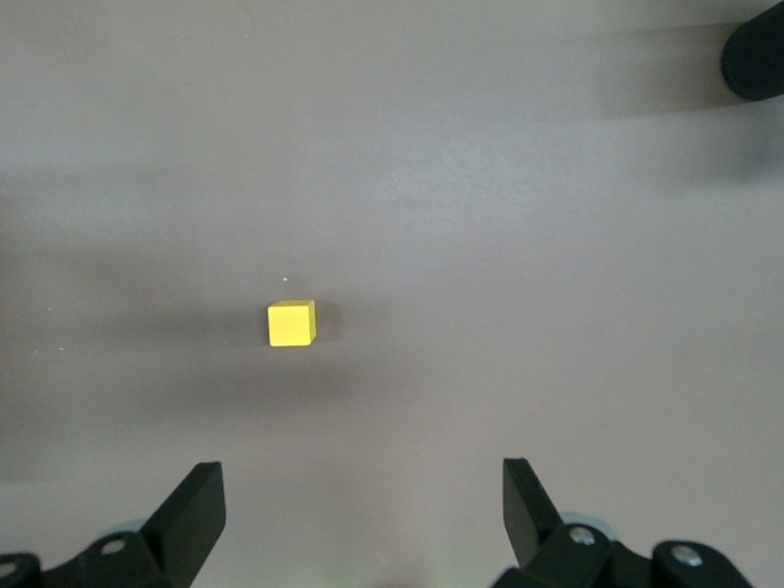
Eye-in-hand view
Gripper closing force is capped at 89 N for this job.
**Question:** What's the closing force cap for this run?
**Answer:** The gripper closing force is capped at 89 N.

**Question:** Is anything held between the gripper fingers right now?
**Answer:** No, nothing's gripped.

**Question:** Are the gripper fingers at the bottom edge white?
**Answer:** No, they're black.

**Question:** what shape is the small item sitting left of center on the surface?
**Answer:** A cube.

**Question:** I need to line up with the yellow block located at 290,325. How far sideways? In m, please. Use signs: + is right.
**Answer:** -0.109

